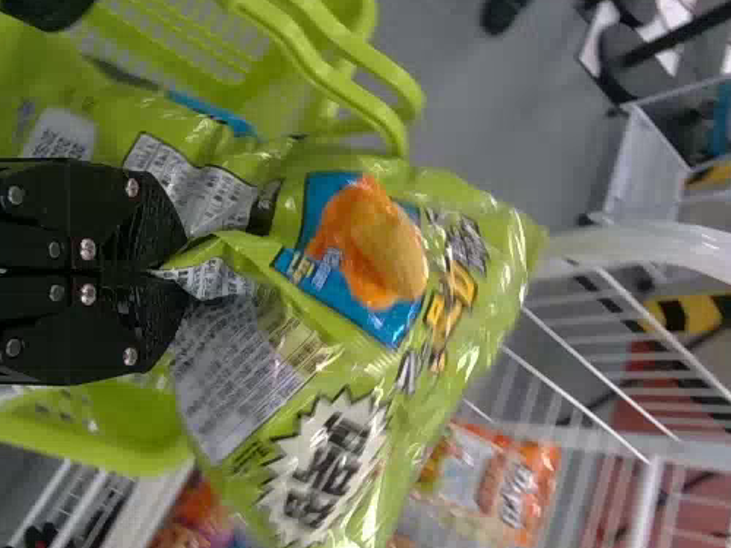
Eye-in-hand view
(1) what is distance of the spot at (725, 94) to the camera
Solution: About 222cm
(2) Which one is farther, camera-wise: the spot at (449, 449) or the spot at (484, 92)?
Solution: The spot at (484, 92)
(3) Tell which is farther away: the spot at (671, 65) or the spot at (380, 124).
Solution: The spot at (671, 65)
(4) How far off is the spot at (449, 449) from the spot at (380, 124)?
Solution: About 41cm
